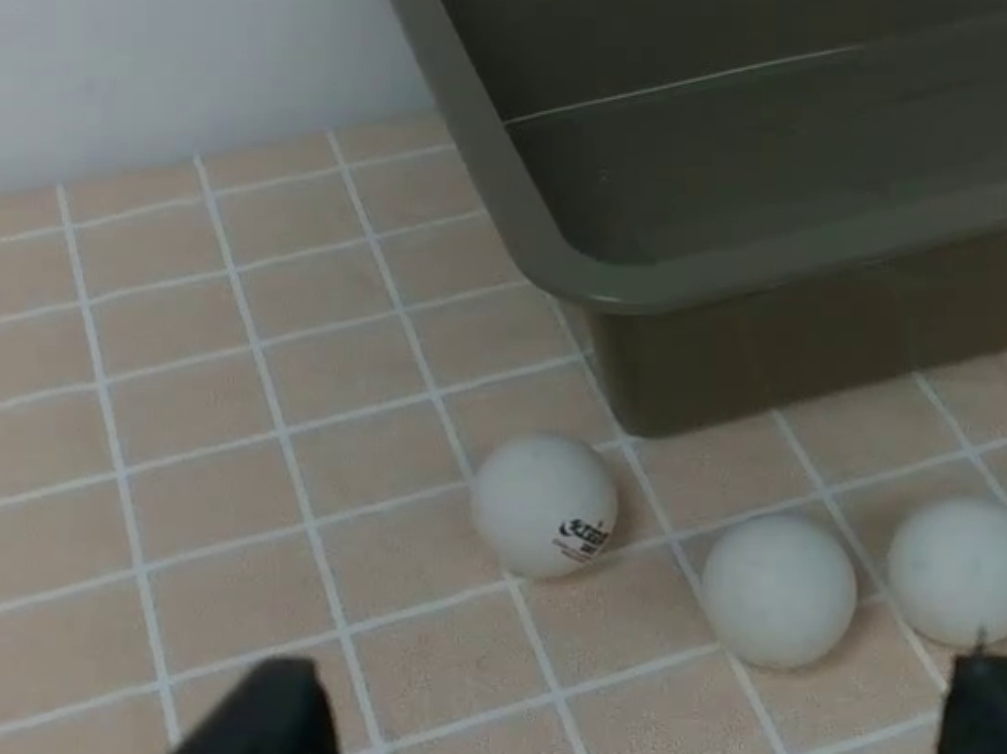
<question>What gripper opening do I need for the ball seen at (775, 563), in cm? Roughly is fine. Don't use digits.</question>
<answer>four centimetres</answer>
